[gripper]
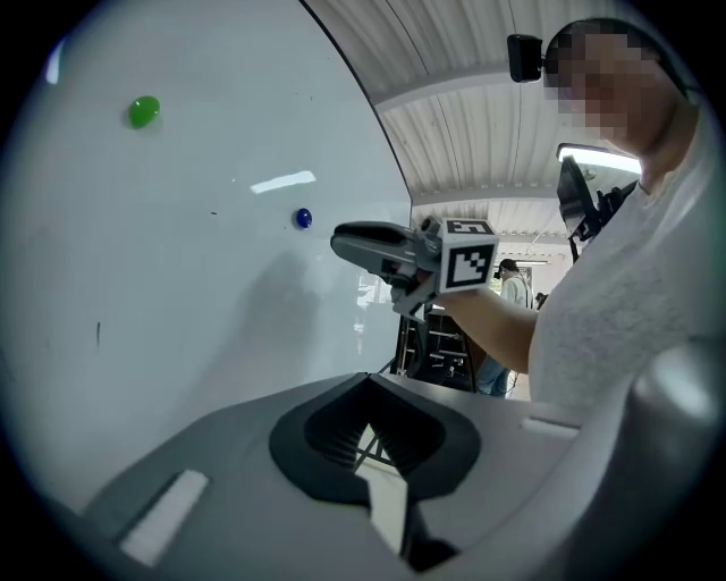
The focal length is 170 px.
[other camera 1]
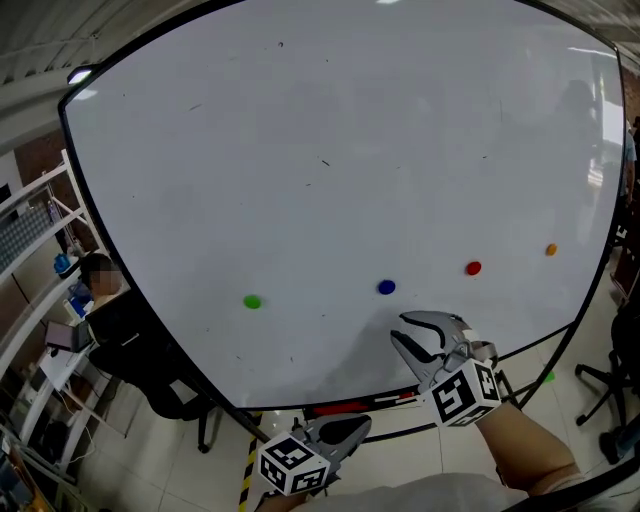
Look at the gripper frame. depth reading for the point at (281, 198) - 8 inches.
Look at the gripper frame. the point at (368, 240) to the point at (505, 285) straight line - 60 inches.
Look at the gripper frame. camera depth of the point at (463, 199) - 87 inches.
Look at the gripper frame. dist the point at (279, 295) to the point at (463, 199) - 115 inches.
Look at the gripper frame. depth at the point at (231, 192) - 6 inches.
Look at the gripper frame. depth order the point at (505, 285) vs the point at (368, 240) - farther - The point at (505, 285).
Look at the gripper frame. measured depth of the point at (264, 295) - 8 inches.
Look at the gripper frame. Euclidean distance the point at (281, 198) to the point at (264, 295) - 5 inches.
